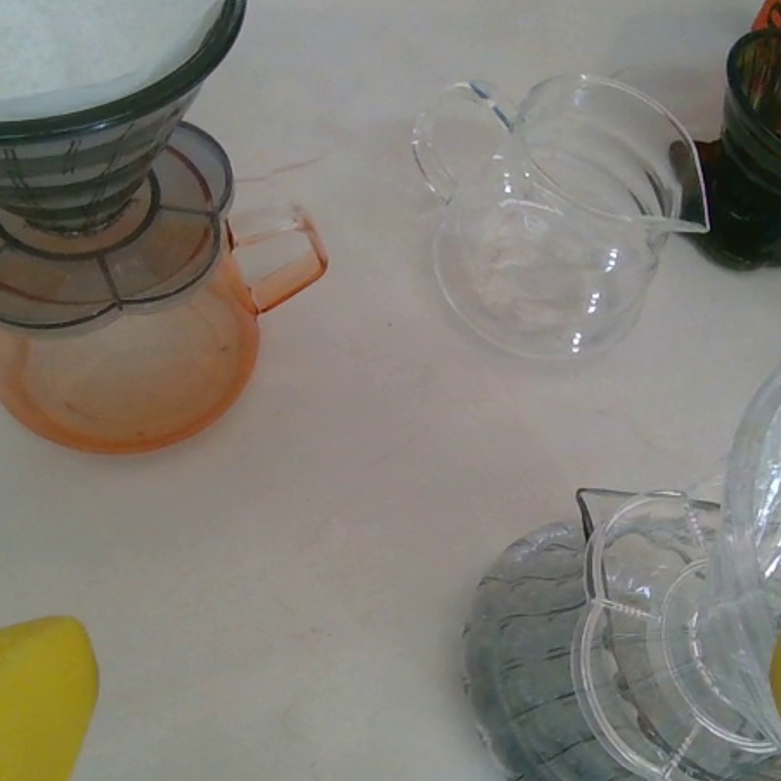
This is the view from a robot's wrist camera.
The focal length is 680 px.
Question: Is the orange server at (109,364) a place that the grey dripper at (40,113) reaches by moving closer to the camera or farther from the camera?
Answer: farther

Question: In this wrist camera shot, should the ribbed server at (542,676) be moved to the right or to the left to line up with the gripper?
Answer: left

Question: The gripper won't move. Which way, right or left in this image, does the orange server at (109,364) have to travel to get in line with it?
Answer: right

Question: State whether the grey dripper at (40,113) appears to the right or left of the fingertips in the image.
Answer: left

